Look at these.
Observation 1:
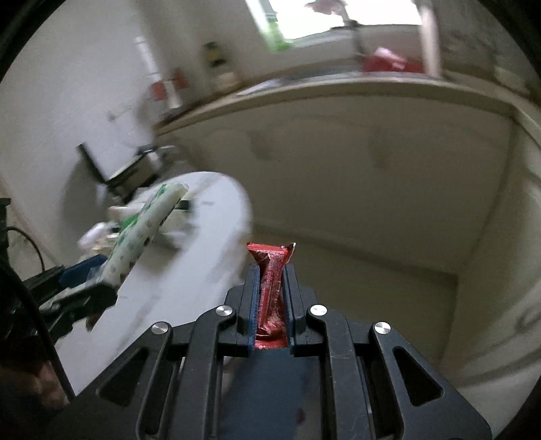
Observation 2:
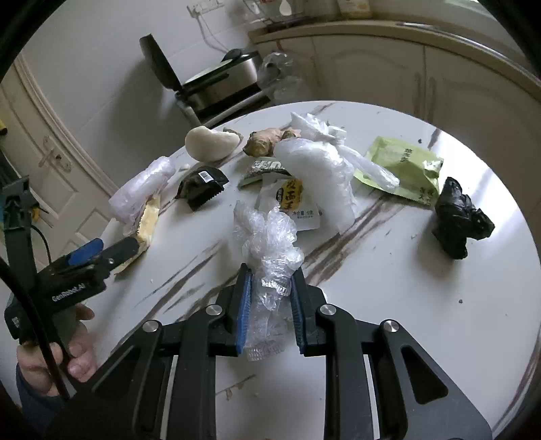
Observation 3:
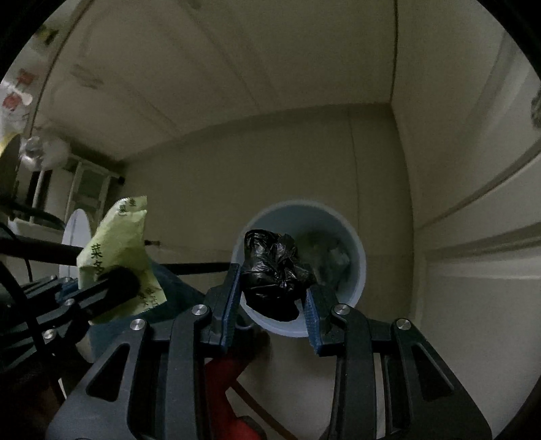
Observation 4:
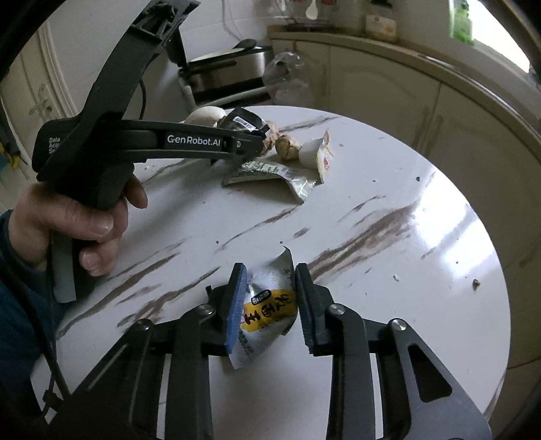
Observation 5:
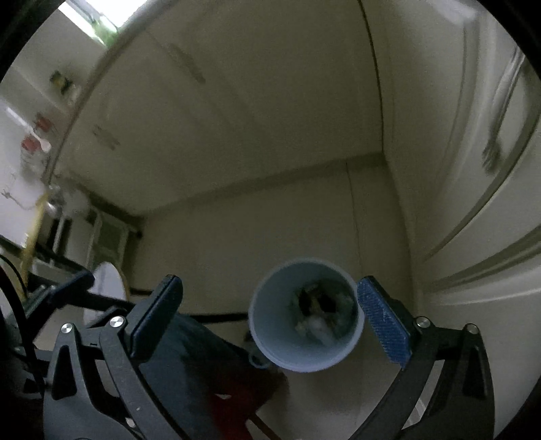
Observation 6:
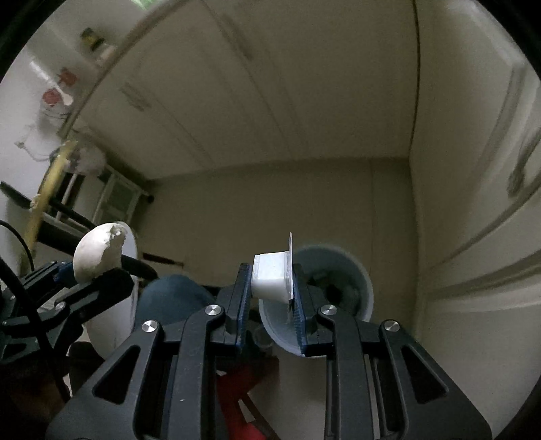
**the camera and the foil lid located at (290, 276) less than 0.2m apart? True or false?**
true

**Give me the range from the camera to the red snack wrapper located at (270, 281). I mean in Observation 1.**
Roughly 0.113m from the viewpoint.

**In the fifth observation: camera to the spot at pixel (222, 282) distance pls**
Roughly 0.805m.

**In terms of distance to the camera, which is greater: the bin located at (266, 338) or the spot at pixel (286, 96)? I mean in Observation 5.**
The spot at pixel (286, 96).

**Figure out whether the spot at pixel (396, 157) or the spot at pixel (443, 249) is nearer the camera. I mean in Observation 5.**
Going with the spot at pixel (443, 249).

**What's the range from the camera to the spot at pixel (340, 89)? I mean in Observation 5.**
Maybe 0.454m.

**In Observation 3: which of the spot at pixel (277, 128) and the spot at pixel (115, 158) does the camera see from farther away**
The farther one is the spot at pixel (115, 158).

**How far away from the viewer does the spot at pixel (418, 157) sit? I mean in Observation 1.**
Roughly 0.457m from the viewpoint.

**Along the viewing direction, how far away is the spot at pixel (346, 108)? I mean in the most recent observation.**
0.520m.

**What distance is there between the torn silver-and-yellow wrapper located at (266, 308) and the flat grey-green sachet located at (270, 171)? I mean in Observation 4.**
Estimated: 0.115m.

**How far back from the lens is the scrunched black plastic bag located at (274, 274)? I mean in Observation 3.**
Estimated at 0.113m.

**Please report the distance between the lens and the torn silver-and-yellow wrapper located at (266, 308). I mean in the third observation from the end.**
The depth is 0.113m.

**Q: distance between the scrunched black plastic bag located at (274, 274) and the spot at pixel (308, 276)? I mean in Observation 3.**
0.019m

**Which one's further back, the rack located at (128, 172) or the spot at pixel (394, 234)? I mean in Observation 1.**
The rack located at (128, 172).

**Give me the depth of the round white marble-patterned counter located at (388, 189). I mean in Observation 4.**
Looks like 0.171m.

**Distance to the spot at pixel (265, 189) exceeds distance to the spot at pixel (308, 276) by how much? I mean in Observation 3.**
Roughly 0.577m.

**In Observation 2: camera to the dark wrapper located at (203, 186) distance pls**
The camera is 0.205m from the dark wrapper located at (203, 186).

